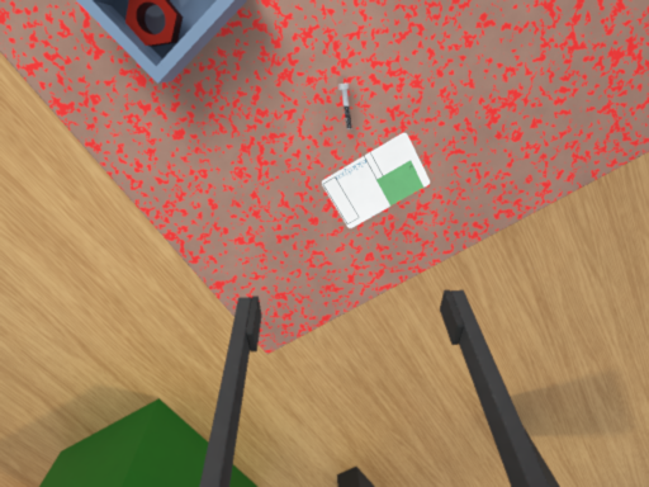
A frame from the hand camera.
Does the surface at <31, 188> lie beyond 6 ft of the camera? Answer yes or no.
no

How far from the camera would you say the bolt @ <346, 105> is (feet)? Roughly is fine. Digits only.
1

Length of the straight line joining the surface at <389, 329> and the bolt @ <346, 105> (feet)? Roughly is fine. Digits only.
4

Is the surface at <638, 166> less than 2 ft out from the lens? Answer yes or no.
no

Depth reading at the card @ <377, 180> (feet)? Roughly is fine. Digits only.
1

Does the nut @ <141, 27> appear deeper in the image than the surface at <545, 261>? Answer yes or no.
no

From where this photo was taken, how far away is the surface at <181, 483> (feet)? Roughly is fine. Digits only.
4

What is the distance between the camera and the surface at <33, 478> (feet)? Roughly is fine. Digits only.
5

